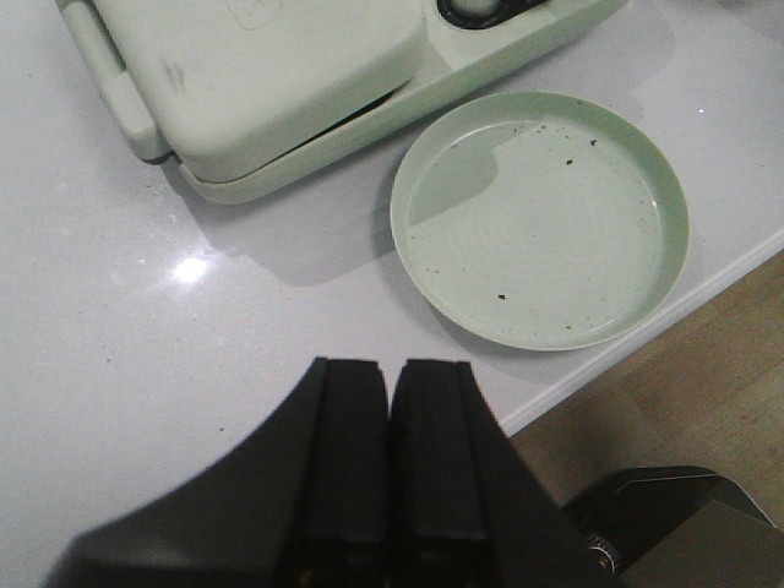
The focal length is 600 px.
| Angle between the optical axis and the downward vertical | 21 deg |
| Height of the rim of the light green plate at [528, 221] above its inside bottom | 1.4 cm |
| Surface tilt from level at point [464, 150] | 3 deg |
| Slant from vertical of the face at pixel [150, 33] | 82 deg |
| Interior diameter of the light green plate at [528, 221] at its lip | 17.6 cm |
